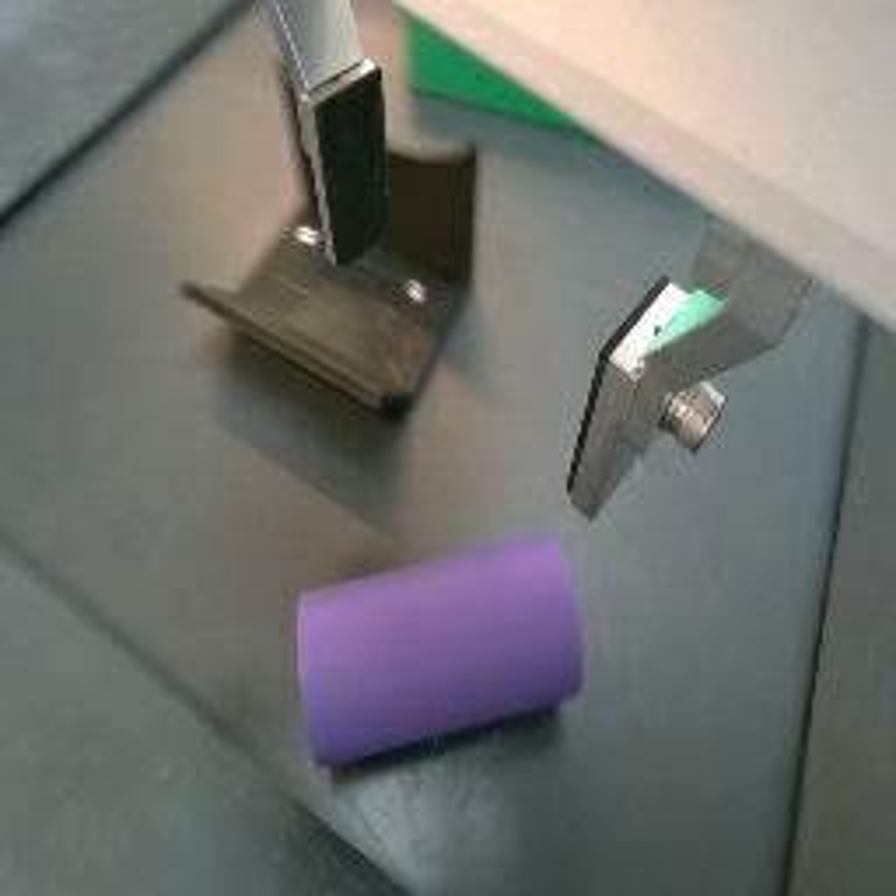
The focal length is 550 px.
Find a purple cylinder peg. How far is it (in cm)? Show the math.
Position in the image: (411, 656)
Edges: (302, 683), (577, 614)
Size in the image = √((577 - 302)² + (683 - 614)²) = 284 px
Actual size ≈ 9.8 cm
Distance from the camera = focal length · actual size / size in the image = 550 · 9.8 / 284 = 19.0 cm
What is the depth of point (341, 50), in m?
0.132
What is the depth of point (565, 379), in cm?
29.8
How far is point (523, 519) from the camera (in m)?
0.264
